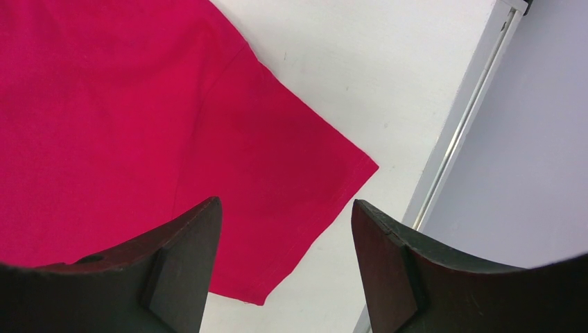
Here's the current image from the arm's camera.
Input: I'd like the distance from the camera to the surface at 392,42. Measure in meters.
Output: about 0.257 m
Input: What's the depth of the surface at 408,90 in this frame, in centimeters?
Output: about 27.8 cm
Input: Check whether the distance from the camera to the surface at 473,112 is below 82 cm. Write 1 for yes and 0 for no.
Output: 1
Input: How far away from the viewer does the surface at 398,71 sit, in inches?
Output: about 10.5 in
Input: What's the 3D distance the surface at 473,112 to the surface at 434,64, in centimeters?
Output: about 9.6 cm
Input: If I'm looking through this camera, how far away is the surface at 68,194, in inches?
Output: about 8.7 in
